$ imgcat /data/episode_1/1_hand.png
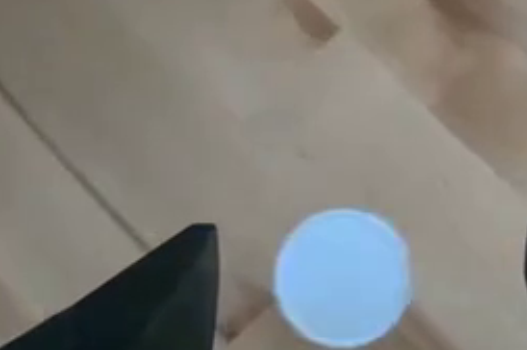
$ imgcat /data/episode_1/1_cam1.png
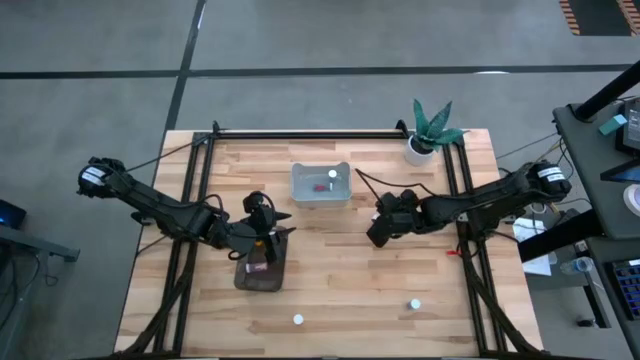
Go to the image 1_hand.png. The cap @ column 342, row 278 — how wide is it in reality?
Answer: 2.5cm.
